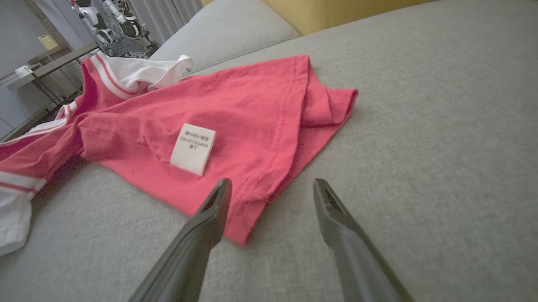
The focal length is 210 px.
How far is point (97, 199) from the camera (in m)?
0.165
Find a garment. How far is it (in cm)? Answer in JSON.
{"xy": [273, 113], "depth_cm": 14.9}
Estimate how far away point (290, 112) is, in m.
0.144
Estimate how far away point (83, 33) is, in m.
2.850
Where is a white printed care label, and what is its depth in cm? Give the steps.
Pixel: (195, 141)
Endpoints: (185, 169), (200, 127)
Span in the image = sqrt((200 - 185)^2 + (169 - 127)^2) = 45 px
Actual span: about 3.1 cm
Distance from the camera = focal length * actual span / span in the image = 210 * 3.1 / 45 = 14.5 cm
